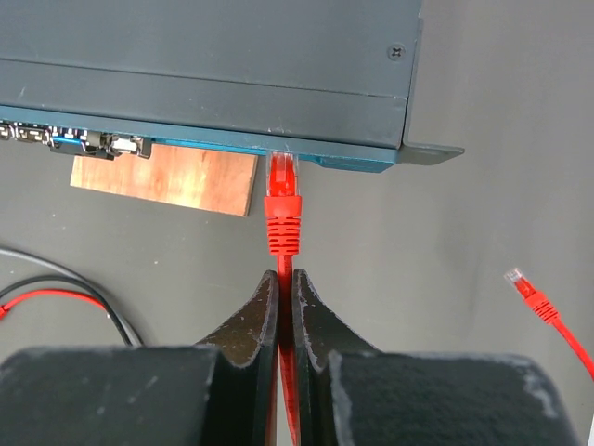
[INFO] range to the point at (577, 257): 39 cm
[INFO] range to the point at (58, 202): 45 cm
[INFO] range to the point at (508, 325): 40 cm
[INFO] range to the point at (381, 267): 41 cm
